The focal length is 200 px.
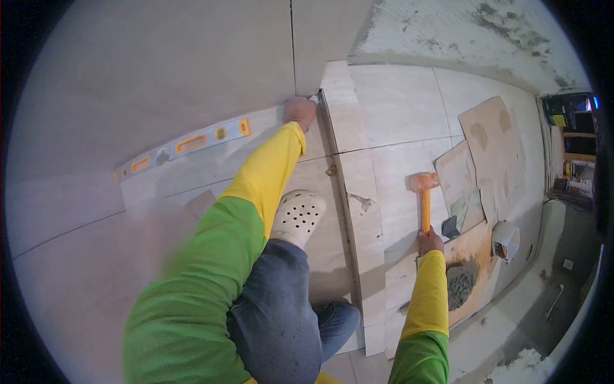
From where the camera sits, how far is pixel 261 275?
227 mm

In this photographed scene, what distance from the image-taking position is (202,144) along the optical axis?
50.3 centimetres

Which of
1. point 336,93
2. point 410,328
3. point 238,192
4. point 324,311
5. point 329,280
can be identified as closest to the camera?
point 238,192

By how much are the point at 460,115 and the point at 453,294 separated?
28.52 inches

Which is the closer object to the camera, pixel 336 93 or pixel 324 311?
pixel 336 93

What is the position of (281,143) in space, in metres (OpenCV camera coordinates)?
(-0.047, -0.090, 0.346)

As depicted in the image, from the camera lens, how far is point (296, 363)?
0.122 meters

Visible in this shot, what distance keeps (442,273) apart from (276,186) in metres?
0.450

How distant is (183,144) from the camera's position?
49.8 centimetres

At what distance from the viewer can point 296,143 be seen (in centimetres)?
37.9

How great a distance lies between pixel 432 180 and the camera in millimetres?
511

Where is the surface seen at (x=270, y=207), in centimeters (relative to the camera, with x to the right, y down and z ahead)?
(-5.5, 2.0, 28.2)

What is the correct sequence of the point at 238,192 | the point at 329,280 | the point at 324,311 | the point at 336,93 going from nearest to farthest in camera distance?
the point at 238,192, the point at 336,93, the point at 324,311, the point at 329,280

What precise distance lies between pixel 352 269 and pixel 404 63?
715 millimetres

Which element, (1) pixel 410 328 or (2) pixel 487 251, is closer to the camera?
(1) pixel 410 328

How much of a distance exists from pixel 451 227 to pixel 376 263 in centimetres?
33.9

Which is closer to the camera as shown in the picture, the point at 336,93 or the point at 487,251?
the point at 336,93

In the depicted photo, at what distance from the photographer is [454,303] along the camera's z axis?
603 millimetres

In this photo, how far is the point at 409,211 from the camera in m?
0.570

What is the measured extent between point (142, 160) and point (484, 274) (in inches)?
60.90

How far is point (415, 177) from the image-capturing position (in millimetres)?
526

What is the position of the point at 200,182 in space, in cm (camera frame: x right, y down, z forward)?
(-32.4, -3.3, 53.5)

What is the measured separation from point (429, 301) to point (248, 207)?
418mm
